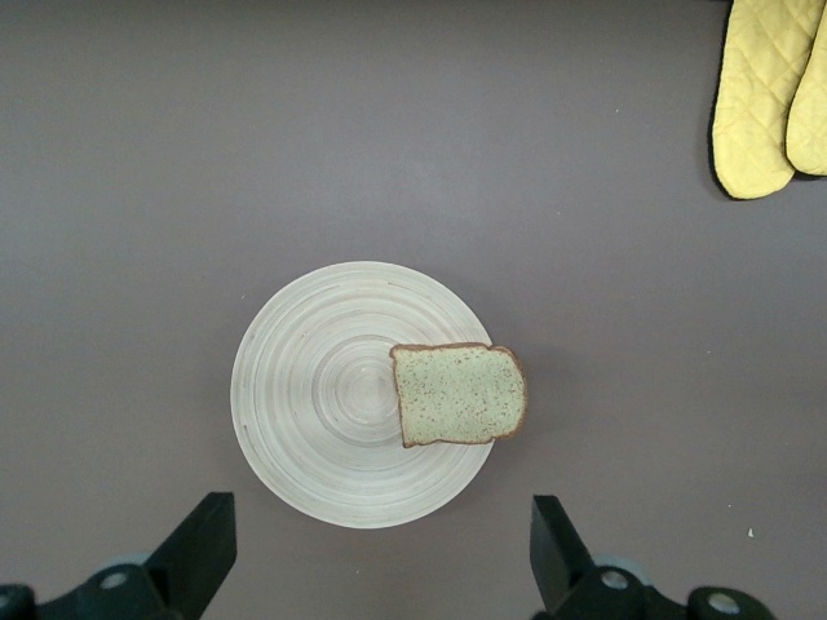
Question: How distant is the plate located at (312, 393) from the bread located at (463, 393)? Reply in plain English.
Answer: Straight line: 173 millimeters.

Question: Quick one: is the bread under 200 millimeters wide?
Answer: Yes

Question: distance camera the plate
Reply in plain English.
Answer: Maybe 573 millimeters.

